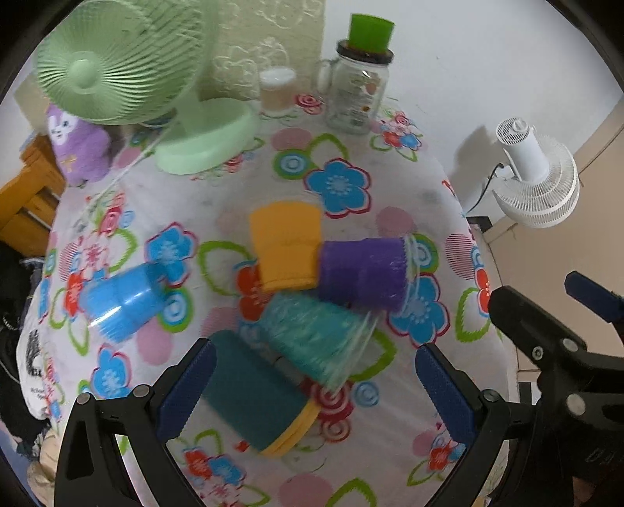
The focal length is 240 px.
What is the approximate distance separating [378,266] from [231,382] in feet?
0.475

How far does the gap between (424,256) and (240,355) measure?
22.2 cm

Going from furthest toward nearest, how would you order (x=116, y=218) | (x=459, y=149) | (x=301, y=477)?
(x=459, y=149)
(x=116, y=218)
(x=301, y=477)

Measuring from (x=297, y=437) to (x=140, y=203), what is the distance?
0.337m

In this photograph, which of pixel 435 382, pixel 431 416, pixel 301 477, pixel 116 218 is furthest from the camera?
pixel 116 218

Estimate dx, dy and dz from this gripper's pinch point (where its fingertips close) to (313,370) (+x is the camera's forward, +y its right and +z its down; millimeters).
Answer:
(37, 0, 38)

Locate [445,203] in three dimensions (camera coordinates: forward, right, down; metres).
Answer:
(0.288, 0.183, -0.094)

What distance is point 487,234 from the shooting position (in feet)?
3.551

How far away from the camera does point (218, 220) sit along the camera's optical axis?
0.258 metres

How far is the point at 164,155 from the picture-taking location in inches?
10.60

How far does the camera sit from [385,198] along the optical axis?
0.281m

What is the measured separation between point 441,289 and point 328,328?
16.0cm

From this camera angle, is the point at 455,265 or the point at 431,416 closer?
the point at 431,416

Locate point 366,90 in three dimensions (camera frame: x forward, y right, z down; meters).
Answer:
(0.235, 0.066, -0.229)

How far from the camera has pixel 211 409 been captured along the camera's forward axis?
0.639 ft

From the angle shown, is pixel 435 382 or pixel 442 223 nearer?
pixel 435 382

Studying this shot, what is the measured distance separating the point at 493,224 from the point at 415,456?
50.79 inches

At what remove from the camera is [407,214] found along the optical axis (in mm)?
276

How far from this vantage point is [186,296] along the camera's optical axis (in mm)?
228

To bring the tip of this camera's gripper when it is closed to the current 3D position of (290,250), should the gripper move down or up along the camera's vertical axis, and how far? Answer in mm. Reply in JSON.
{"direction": "up", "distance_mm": 52}

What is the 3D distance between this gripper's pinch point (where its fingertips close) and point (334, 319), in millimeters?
44

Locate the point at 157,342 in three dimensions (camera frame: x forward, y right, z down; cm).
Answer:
(21.0, -16.9, 7.6)

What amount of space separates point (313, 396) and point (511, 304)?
188 millimetres

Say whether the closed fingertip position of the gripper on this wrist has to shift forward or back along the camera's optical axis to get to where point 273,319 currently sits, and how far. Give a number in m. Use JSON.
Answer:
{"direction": "forward", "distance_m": 0.049}

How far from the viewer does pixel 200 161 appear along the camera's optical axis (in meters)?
0.274

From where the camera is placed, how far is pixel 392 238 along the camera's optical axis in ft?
0.647

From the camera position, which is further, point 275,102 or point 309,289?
point 275,102
